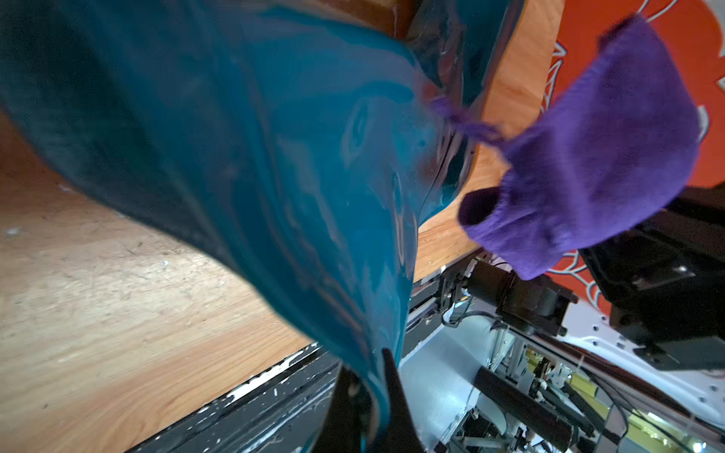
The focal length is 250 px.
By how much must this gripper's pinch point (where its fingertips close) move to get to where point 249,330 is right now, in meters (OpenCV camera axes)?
(-0.089, 0.029, 0.097)

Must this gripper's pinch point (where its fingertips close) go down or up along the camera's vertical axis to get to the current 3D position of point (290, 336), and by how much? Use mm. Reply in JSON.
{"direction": "down", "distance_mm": 45}

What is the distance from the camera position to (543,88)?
1.680 ft

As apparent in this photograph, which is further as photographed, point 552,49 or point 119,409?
point 552,49

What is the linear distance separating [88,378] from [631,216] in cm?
26.7

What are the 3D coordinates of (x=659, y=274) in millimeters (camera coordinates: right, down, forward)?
(165, 30, 143)

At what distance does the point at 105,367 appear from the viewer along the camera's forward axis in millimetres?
137

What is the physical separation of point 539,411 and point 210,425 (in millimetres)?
796

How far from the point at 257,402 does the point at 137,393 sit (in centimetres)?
9.1

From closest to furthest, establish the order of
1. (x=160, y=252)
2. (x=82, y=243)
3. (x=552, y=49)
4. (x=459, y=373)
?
(x=82, y=243) < (x=160, y=252) < (x=552, y=49) < (x=459, y=373)

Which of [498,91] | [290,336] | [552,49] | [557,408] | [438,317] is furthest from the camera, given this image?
[557,408]

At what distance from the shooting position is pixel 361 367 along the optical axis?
7.9 centimetres

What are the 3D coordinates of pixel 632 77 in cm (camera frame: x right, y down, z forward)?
(10.0, -5.0, 9.5)

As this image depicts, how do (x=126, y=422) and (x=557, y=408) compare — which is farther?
(x=557, y=408)

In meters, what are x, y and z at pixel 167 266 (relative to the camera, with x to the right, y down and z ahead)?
(-0.114, 0.025, 0.145)

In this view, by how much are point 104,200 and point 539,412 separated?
91.4cm

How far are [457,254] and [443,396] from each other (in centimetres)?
35.8

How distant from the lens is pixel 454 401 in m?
0.655

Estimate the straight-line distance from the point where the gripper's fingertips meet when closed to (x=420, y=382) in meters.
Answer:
0.441

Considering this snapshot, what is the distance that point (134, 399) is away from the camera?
0.495 feet

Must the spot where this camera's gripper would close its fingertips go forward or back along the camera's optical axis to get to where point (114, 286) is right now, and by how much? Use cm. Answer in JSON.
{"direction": "forward", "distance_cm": 3.6}

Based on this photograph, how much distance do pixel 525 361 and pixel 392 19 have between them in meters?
1.449

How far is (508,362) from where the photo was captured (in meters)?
1.135

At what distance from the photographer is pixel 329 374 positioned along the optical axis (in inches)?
10.68

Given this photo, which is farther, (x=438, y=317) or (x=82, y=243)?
(x=438, y=317)

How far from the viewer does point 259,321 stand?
0.644ft

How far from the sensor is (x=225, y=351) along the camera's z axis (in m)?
0.183
